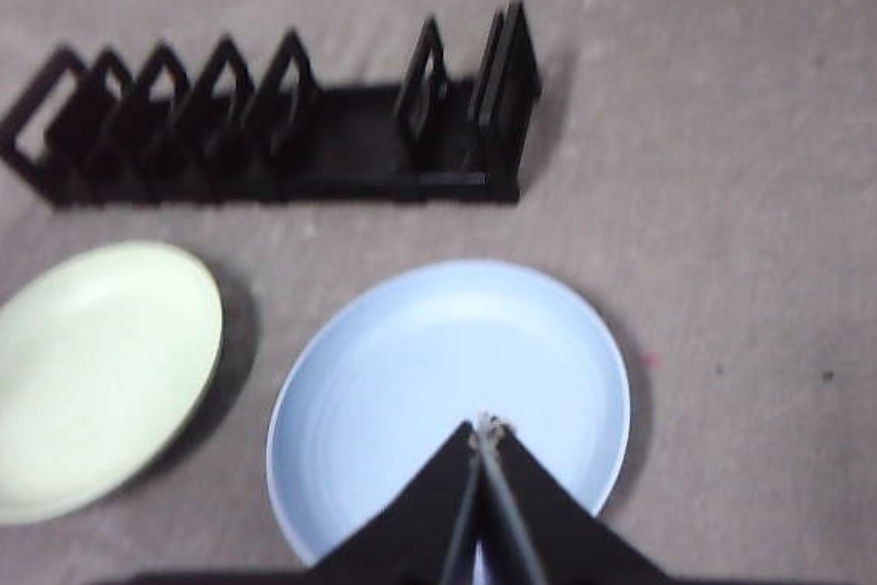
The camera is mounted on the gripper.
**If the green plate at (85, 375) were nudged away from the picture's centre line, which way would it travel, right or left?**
left

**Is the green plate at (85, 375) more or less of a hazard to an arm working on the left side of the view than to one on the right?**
more

